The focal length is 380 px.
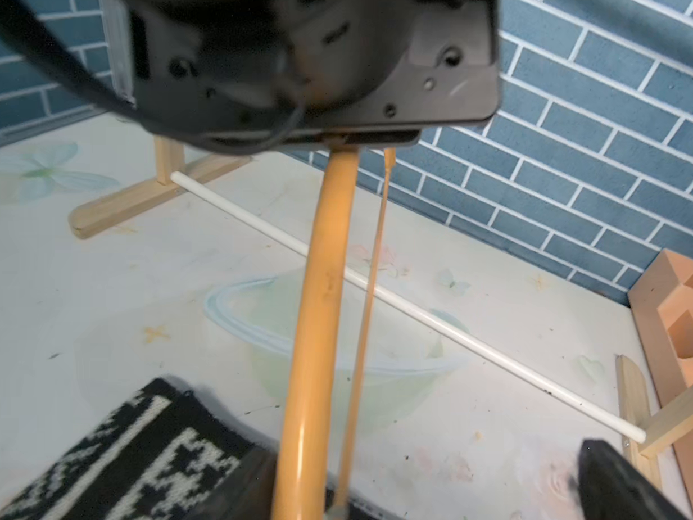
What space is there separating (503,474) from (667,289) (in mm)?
358

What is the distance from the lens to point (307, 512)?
0.085m

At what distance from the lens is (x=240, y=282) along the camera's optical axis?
0.435 m

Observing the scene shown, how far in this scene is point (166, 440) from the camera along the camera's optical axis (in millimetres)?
300

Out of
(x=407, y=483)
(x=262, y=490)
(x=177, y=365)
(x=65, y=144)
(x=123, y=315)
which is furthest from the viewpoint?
(x=65, y=144)

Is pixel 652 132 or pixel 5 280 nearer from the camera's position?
pixel 5 280

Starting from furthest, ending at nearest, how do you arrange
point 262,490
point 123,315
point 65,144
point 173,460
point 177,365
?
point 65,144 > point 123,315 > point 177,365 > point 173,460 > point 262,490

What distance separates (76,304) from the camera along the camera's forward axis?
38.5 centimetres

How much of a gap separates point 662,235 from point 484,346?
336mm

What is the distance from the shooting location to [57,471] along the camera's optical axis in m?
0.294

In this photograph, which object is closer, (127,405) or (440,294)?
(127,405)

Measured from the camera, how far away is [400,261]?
1.681 ft

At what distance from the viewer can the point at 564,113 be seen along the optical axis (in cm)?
45.6

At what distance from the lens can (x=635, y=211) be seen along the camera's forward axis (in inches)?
18.82

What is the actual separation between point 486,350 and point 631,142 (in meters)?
0.326

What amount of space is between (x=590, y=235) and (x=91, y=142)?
71.0 cm

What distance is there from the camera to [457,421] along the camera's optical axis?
35.6 cm

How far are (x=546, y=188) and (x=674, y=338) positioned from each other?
0.259 m

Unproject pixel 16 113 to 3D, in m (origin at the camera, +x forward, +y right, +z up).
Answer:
(0.539, -0.388, 0.167)

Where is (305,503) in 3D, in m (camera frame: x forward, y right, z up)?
(0.086, -0.008, -0.048)

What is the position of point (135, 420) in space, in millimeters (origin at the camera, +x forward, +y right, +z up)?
(311, -145, -106)

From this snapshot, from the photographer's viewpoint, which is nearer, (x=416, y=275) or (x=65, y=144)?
(x=416, y=275)

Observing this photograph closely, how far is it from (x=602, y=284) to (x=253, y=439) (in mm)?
553
